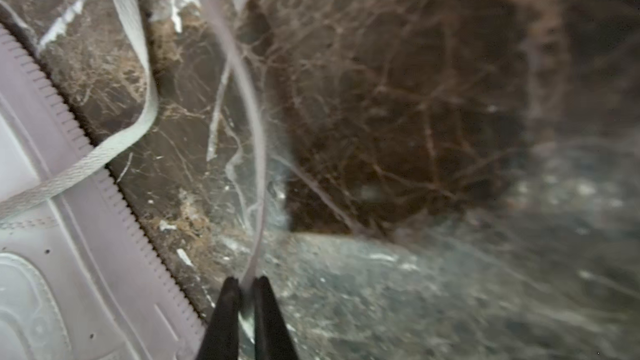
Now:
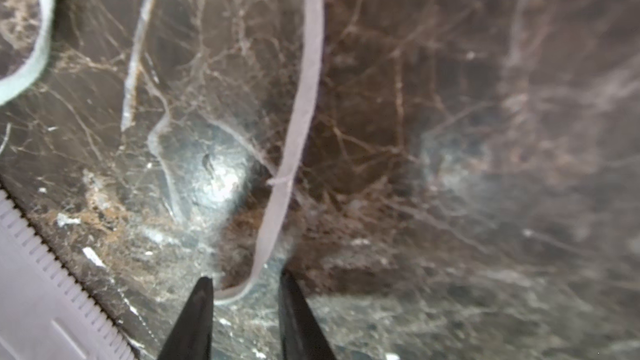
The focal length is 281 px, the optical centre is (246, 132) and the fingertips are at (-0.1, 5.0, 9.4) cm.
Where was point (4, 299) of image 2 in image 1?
[124, 282]
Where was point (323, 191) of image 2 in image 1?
[369, 218]
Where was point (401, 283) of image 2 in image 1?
[454, 311]
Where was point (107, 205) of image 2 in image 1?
[195, 216]
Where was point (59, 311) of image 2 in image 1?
[159, 298]
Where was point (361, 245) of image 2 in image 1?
[410, 269]
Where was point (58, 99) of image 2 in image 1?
[164, 137]
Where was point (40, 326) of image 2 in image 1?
[147, 307]
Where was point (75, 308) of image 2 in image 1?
[170, 297]
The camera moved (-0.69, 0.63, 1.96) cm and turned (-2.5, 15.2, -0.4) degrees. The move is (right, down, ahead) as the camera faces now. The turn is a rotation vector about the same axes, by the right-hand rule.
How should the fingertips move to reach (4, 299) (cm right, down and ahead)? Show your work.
In image 1: (124, 282)
Lens distortion: small
Without the rotation = (124, 282) rotated by (2.5, -15.2, 0.4) degrees = (25, 289)
Parallax in x = 25 − 4 = 21 px
Pixels from centre = 25 − 246 = -221 px
Depth = (focal length × move right − pixels from centre × move ahead) / parallax = (281 × (-0.69) − (-221) × 1.96) / 21 = (-193.89 − (-433.16)) / 21 = 239.27 / 21 = 11.4 cm
Right of the camera ≈ -9.9 cm
Down from the camera ≈ 6.4 cm
Offset = (right, down, depth) − fingertips = (-9.9, 6.4, 11.4) − (-0.1, 5.0, 9.4) = (-9.8, 1.4, 2.0) cm
If I closed now, would that point be between the fingertips? no
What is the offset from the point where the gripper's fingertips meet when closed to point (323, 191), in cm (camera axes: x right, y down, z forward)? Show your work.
In image 1: (369, 218)
Lens distortion: small
Without the rotation = (369, 218) rotated by (2.5, -15.2, 0.4) degrees = (286, 199)
Parallax in x = 286 − 323 = -37 px
Pixels from centre = 286 − 246 = 40 px
Depth = (focal length × move right − pixels from centre × move ahead) / parallax = (281 × (-0.69) − 40 × 1.96) / (-37) = (-193.89 − 78.4) / (-37) = -272.29 / (-37) = 7.4 cm
Right of the camera = (x − centre x) × depth / focal length = (323 − 246) × 7.4 / 281 = 2.0 cm
Down from the camera = (y − centre y) × depth / focal length = (191 − 132) × 7.4 / 281 = 1.6 cm
Offset = (right, down, depth) − fingertips = (2.0, 1.6, 7.4) − (-0.1, 5.0, 9.4) = (2.1, -3.4, -2.0) cm
If I closed now, would that point be between the fingertips? no
